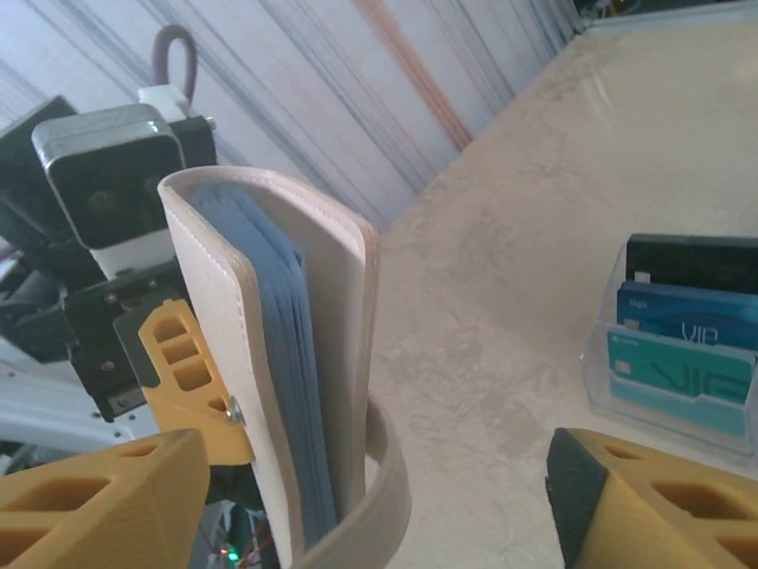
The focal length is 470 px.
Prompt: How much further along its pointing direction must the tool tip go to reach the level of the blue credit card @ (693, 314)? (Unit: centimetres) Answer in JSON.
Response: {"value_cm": 19.5}

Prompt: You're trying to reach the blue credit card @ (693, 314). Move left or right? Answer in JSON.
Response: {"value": "right"}

